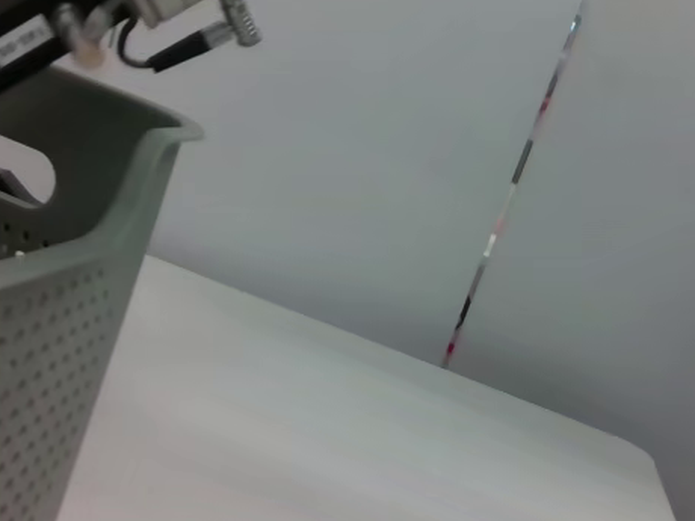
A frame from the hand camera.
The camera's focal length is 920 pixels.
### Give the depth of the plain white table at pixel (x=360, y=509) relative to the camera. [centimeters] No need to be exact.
52

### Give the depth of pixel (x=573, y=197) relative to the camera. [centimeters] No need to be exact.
82

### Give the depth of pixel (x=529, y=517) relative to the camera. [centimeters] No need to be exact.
59

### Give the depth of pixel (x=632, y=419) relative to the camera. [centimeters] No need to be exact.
84

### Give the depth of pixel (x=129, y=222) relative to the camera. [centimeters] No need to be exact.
32

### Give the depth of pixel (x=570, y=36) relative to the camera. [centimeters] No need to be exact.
80

